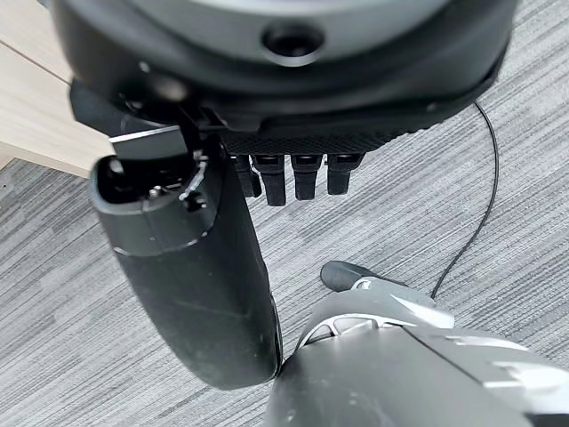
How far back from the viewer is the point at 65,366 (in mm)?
687

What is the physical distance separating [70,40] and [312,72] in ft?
0.14

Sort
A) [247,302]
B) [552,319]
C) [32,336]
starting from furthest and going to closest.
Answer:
[32,336]
[552,319]
[247,302]

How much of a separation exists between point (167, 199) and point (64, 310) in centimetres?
87.3

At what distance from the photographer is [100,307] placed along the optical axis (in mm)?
671

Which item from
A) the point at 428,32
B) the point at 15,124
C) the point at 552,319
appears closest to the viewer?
the point at 428,32

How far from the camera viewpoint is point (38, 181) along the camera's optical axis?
0.71 m

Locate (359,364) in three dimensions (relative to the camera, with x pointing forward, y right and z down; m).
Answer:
(0.084, 0.024, 0.044)

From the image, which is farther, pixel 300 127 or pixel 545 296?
pixel 545 296

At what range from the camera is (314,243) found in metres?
0.57

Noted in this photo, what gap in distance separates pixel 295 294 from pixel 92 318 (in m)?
0.53

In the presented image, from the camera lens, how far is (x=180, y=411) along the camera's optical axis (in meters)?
0.63

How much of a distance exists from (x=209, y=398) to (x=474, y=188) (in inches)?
28.43

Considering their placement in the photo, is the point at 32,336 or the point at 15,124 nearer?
the point at 15,124

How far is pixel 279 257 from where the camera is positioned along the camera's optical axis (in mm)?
583

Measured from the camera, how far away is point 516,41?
519mm

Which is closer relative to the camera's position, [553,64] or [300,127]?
[300,127]

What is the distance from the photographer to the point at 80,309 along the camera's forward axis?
26.87 inches

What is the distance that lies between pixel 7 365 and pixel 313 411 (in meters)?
1.07

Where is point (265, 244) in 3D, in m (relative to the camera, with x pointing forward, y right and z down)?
(0.591, -0.040, 0.048)

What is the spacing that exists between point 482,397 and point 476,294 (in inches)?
22.75

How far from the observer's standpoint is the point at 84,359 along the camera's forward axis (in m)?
0.68

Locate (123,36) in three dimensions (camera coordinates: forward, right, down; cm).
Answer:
(4.1, -2.5, -2.9)
